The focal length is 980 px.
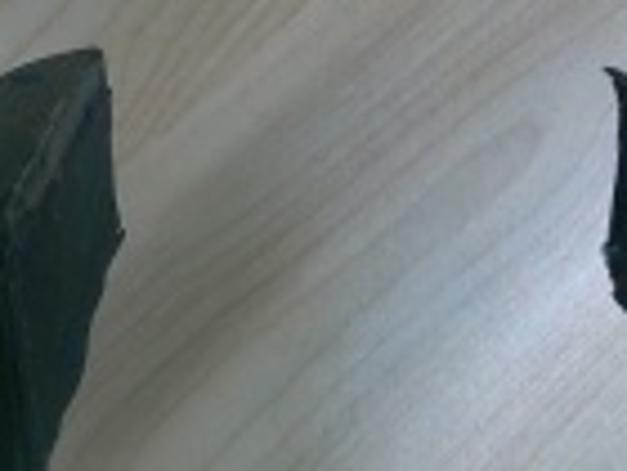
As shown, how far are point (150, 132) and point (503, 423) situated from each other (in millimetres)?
84

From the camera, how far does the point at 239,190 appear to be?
180 mm

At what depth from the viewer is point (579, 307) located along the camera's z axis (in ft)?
0.611

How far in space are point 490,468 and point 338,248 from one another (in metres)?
0.049

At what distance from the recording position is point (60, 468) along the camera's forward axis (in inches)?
6.82

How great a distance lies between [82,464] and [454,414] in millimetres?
67

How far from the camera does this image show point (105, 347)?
0.175 metres

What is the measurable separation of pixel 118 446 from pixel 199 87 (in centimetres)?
6.6

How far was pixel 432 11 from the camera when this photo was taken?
186 millimetres

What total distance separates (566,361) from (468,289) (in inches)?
0.90

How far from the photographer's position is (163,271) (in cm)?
17.7

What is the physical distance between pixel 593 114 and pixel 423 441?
0.231 feet

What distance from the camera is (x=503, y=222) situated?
0.185 m

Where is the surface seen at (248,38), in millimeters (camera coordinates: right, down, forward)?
(-12, -37, 181)

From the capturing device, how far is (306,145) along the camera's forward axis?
18.1cm

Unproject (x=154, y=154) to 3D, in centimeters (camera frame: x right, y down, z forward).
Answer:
(-2.9, -1.5, 17.8)

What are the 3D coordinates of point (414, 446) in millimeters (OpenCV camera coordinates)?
(18, 38, 181)

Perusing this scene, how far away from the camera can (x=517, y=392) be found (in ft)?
0.603
